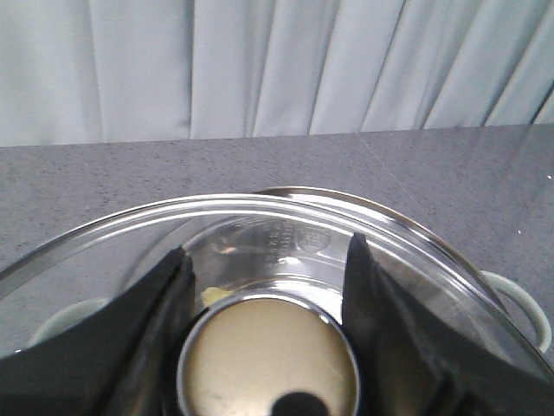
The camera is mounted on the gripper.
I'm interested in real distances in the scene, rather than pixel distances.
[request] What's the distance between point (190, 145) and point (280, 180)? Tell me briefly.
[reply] Straight-line distance, point (190, 145) to point (280, 180): 14.5 centimeters.
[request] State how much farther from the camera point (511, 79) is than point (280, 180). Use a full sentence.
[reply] Along the optical axis, point (511, 79) is offset behind point (280, 180) by 17.0 centimeters.
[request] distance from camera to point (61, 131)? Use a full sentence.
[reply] The camera is separated from point (61, 131) by 56.3 centimeters.
